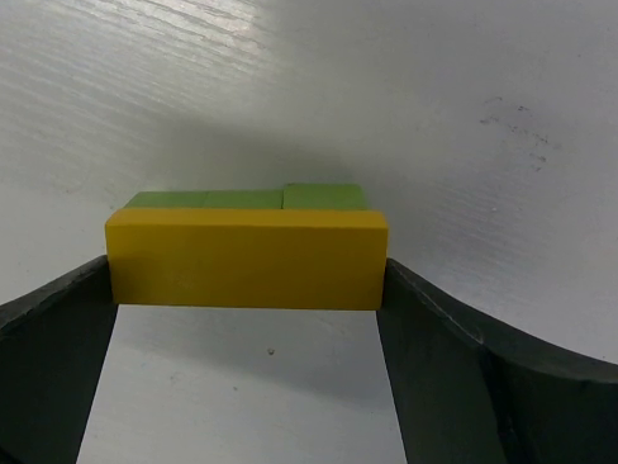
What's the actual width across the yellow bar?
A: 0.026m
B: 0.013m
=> A: 0.026m
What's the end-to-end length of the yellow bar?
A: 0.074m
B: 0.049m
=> A: 0.074m
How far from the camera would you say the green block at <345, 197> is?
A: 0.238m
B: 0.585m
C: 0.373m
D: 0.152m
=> D: 0.152m
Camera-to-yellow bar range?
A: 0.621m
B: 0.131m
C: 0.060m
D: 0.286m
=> B: 0.131m
